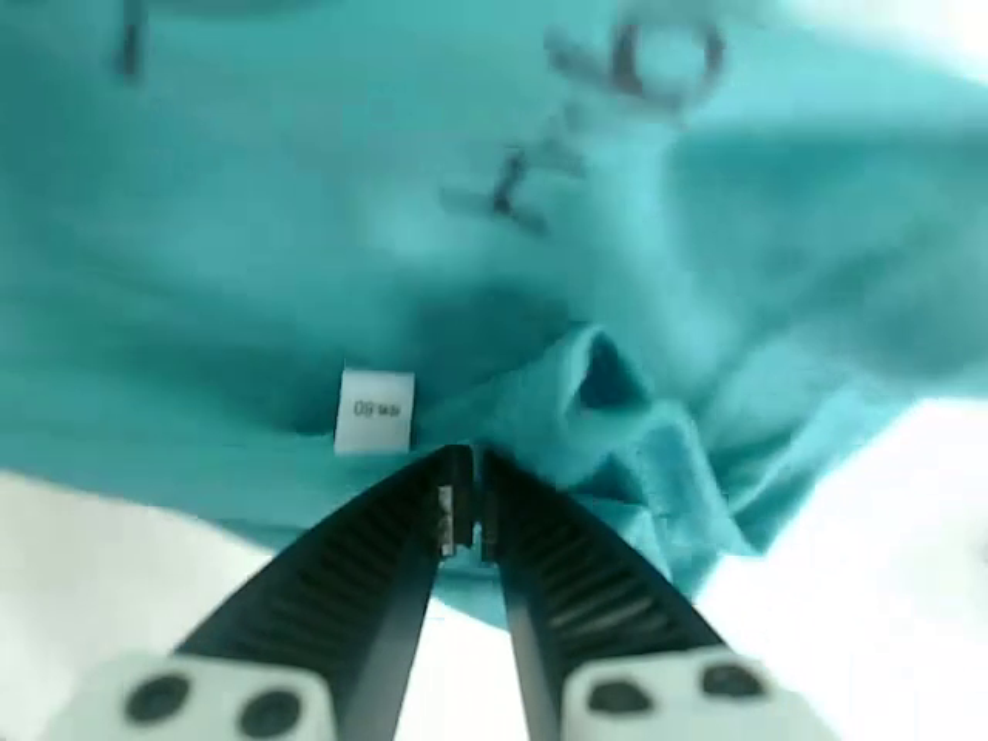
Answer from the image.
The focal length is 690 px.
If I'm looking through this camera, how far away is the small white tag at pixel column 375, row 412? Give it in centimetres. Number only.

14.0

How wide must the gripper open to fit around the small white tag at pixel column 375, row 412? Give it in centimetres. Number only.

1.5

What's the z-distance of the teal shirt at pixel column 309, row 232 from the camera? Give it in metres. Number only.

0.131

